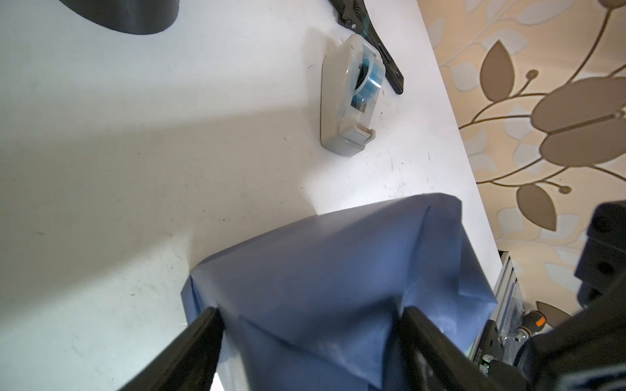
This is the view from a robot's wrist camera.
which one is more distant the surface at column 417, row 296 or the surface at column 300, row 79 The surface at column 300, row 79
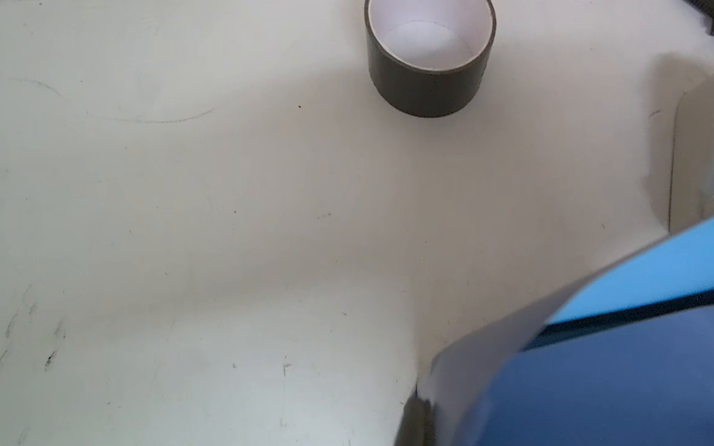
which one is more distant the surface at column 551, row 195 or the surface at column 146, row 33 The surface at column 146, row 33
